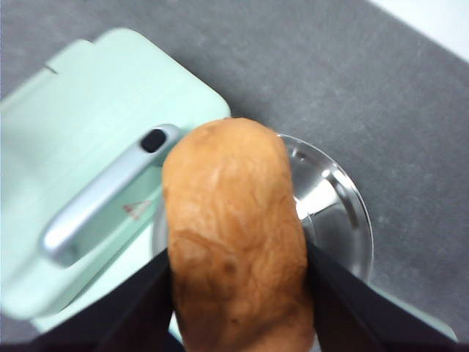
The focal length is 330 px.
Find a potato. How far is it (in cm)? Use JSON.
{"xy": [234, 241], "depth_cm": 9.5}
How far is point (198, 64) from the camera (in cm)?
43.6
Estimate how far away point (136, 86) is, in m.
0.317
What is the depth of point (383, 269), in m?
0.367
